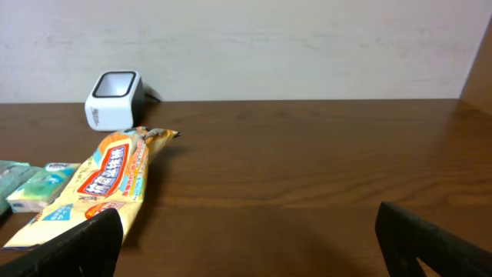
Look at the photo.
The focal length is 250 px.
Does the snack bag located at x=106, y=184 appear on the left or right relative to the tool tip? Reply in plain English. Relative to the end effector, the snack bag located at x=106, y=184 falls on the left.
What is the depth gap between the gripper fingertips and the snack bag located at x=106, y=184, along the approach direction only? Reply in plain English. The gripper's remaining advance to be level with the snack bag located at x=106, y=184 is 7.2 in.
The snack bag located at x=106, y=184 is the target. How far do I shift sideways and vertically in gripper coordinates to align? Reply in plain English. To line the gripper up with the snack bag located at x=106, y=184 in its own frame, it should move 6.7 in to the left and 4.3 in down.
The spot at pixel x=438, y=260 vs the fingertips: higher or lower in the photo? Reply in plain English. In the photo, the spot at pixel x=438, y=260 appears lower than the fingertips.
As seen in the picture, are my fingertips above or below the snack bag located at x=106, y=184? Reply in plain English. In the picture, the fingertips are below the snack bag located at x=106, y=184.
